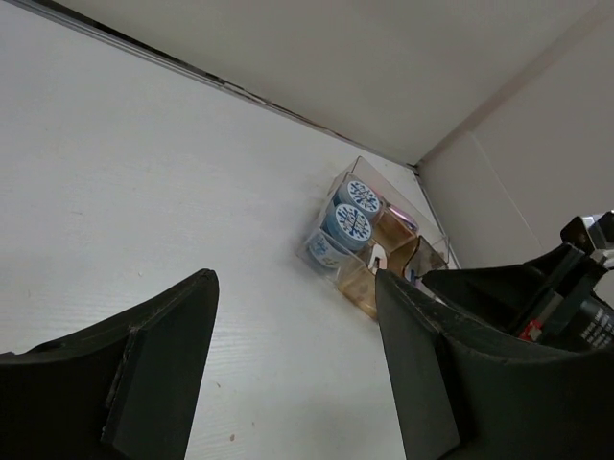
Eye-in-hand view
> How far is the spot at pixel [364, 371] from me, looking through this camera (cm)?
The camera is 47.1 centimeters from the spot at pixel [364, 371].
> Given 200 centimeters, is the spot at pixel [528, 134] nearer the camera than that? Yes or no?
Yes
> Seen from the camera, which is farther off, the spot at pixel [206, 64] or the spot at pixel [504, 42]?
The spot at pixel [504, 42], I'd say.
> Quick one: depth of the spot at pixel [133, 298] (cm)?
Maybe 33.9 centimeters.
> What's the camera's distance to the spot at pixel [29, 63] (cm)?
Maybe 40.5 centimeters.
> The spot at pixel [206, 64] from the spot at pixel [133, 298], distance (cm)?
Best guess: 43.5 centimeters.
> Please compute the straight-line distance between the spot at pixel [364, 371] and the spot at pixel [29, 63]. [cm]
About 52.3 centimeters, straight-line.
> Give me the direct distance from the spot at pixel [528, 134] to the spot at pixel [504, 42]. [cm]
Just about 19.1 centimeters.
